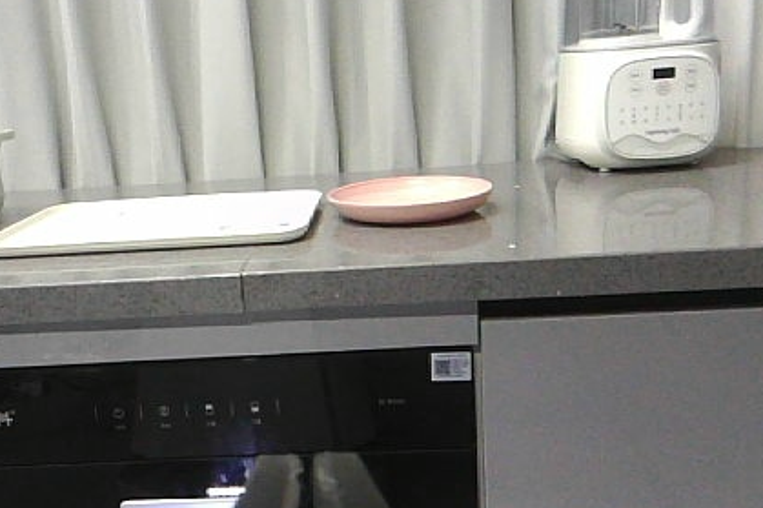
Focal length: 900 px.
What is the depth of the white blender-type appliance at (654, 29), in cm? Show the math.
Real size ≈ 21.2 cm
Endpoints: (563, 29), (711, 29)
Size in the image = 711 - 563 = 148 px
Distance = focal length * real size / size in the image = 900 * 21.2 / 148 = 128.9 cm
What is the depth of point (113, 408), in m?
0.936
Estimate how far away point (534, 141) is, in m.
1.453
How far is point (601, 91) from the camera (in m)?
1.220
